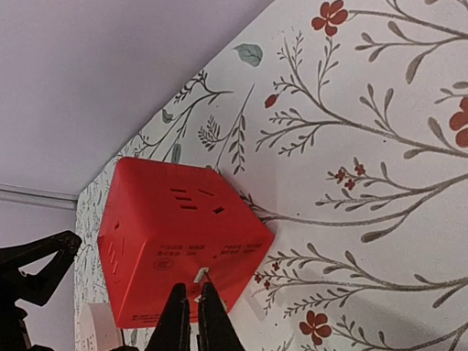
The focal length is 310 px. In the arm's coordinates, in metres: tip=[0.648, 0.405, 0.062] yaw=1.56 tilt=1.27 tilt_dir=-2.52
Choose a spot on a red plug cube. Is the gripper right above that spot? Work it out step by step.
Red plug cube: at (175, 223)
Spot straight below the gripper: (291, 284)
Error right in the image ≈ -0.008 m
Error up in the image ≈ 0.026 m
Image right, in the arm's axes = (cos(yaw), sin(yaw)) = (cos(1.56), sin(1.56)) = (0.011, 1.000)
Image up, in the arm's axes = (-sin(yaw), cos(yaw)) = (-1.000, 0.011)
Move = error right × image right + error up × image up = -0.008 × (0.011, 1.000) + 0.026 × (-1.000, 0.011) = (-0.026, -0.008) m
Target = tip + move = (0.648, 0.405) + (-0.026, -0.008) = (0.622, 0.397) m
Length of the move = √((-0.026)² + (-0.008)²) = 0.027 m
Lined up (within 0.02 m)? 0.027 ≥ 0.02, so no
